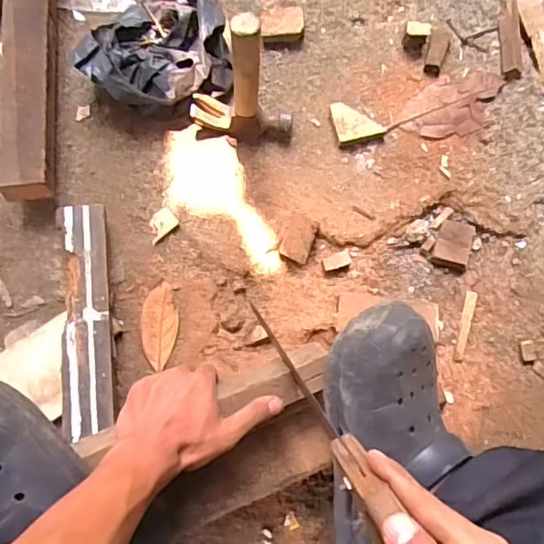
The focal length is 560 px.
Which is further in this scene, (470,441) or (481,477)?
(470,441)

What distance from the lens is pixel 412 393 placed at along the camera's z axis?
0.51 metres

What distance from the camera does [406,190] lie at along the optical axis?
71.9cm

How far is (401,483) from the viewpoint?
33.5 cm

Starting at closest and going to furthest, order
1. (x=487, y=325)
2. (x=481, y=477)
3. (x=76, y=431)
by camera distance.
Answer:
(x=481, y=477) < (x=76, y=431) < (x=487, y=325)

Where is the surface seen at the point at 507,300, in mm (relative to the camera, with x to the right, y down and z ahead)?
(289, 34, 693)

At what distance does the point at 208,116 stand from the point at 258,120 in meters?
0.06

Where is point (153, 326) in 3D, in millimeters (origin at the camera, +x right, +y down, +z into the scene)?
(-144, 66, 683)

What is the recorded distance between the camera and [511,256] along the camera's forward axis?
27.75 inches

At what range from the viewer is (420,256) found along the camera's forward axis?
72.0 cm

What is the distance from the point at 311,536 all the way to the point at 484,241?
412mm

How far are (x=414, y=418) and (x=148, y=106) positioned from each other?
1.662 feet

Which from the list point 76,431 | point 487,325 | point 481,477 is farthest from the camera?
point 487,325

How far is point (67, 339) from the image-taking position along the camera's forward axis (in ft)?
2.07

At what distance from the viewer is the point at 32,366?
645mm

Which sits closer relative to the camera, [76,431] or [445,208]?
[76,431]

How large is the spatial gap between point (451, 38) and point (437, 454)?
55.7 cm

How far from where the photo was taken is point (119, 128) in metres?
0.74

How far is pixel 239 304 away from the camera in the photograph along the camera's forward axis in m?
0.70

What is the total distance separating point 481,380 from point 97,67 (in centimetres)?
58.6

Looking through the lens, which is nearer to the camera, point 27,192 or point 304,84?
point 27,192

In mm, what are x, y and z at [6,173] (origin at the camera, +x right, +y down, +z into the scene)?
(-306, -113, 648)

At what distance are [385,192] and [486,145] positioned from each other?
0.15 meters
